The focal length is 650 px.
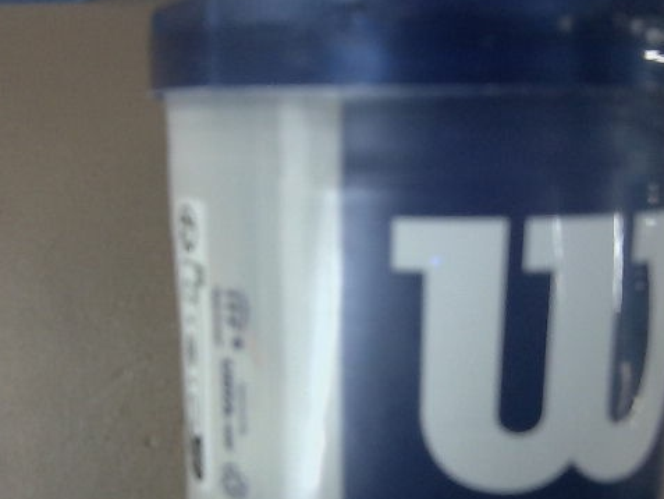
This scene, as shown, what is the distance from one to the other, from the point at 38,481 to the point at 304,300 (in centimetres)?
11.8

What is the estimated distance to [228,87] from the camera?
65 mm

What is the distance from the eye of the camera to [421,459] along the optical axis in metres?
0.065

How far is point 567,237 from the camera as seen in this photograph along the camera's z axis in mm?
63

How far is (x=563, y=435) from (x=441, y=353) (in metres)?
0.017

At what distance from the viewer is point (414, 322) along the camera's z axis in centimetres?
6.3

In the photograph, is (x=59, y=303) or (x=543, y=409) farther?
(x=59, y=303)

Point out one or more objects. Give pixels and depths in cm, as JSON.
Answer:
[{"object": "can", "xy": [429, 319], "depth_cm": 6.2}]

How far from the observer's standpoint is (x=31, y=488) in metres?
0.151

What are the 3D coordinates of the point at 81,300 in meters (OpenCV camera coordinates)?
(-0.055, 0.011, 0.142)

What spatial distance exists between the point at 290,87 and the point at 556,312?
0.034 meters

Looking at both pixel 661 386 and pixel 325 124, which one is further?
pixel 661 386

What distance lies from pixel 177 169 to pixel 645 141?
53 millimetres

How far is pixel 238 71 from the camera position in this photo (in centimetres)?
6.4

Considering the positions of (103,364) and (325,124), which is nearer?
(325,124)

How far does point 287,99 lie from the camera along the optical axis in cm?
6.2

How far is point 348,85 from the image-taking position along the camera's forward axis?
59 millimetres

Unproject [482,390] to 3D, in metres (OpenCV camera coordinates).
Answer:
(0.015, 0.014, 0.064)
